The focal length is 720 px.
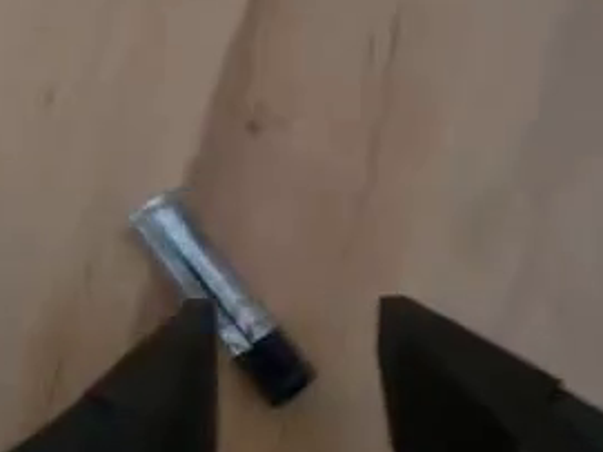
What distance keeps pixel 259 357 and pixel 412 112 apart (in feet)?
0.193

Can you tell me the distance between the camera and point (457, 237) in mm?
147

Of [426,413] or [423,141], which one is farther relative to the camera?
[423,141]

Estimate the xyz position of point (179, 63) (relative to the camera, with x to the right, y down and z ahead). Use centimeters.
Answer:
(-2.4, -3.2, 14.0)

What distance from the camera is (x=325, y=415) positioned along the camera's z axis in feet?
0.443

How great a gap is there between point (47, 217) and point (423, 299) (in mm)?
73

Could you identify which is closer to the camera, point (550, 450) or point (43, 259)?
point (550, 450)

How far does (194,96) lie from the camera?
0.457 feet

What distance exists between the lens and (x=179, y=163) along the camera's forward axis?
0.136m

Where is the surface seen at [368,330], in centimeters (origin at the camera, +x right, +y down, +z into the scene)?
(1.2, 2.0, 14.0)

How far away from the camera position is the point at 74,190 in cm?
13.1

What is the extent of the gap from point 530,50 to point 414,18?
26 millimetres

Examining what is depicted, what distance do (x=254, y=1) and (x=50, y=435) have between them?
0.345ft

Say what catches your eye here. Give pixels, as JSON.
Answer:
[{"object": "silver battery", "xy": [219, 299]}]

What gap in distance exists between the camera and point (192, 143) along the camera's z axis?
13.8 cm

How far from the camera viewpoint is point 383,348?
103mm

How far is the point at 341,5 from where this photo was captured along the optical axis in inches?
5.91

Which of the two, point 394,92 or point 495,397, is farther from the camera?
point 394,92
